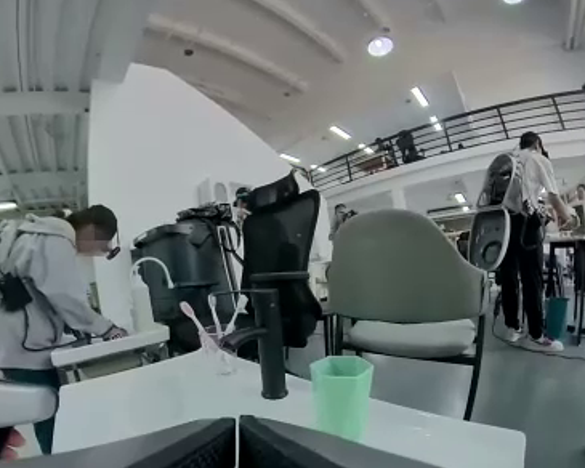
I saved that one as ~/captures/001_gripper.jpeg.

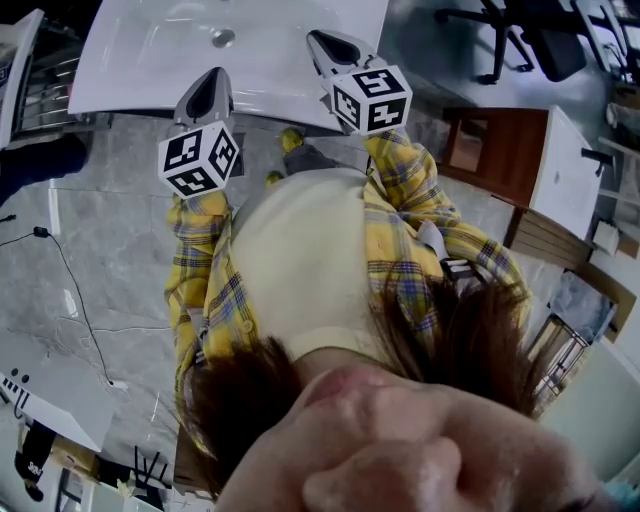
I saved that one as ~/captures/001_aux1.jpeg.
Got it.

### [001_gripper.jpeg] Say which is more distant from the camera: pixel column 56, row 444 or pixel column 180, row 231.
Pixel column 180, row 231

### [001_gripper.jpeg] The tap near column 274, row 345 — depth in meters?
0.337m

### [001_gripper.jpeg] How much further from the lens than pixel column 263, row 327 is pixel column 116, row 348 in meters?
0.341m

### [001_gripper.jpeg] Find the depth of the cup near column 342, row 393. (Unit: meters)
0.208m

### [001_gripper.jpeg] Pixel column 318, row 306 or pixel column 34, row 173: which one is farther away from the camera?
Pixel column 34, row 173

